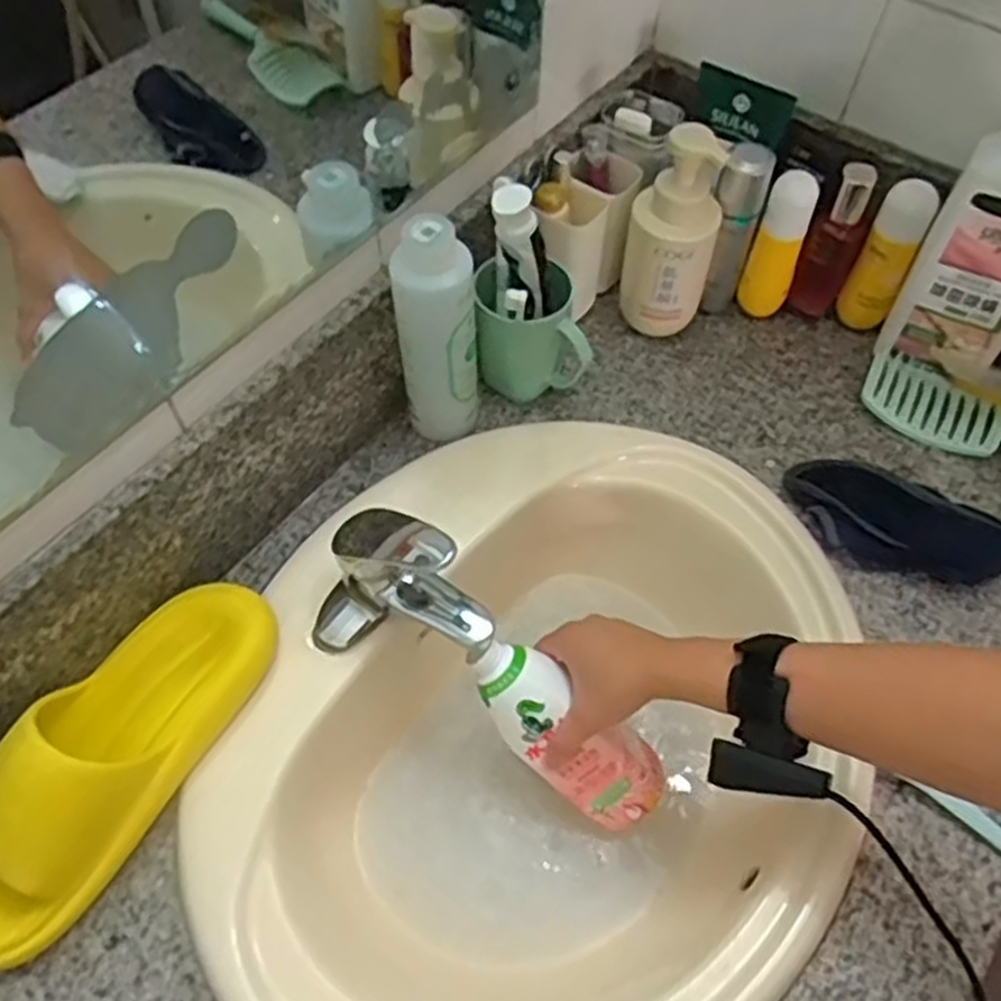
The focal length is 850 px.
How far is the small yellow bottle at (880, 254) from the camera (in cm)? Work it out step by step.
Edge pixels: (922, 179), (851, 329)
Real span: about 15.3 cm
Span in pixels = sqrt((922 - 851)^2 + (329 - 179)^2) = 166 px
Distance = focal length * real span / span in pixels = 850 * 15.3 / 166 = 78.3 cm
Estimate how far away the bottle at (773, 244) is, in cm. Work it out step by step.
Edge pixels: (803, 170), (753, 318)
Real span: about 14.6 cm
Span in pixels = sqrt((803 - 753)^2 + (318 - 170)^2) = 156 px
Distance = focal length * real span / span in pixels = 850 * 14.6 / 156 = 79.6 cm
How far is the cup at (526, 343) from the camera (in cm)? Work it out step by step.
Edge pixels: (547, 262), (547, 391)
Real span: about 11.2 cm
Span in pixels = 391 - 262 = 129 px
Distance = focal length * real span / span in pixels = 850 * 11.2 / 129 = 73.8 cm
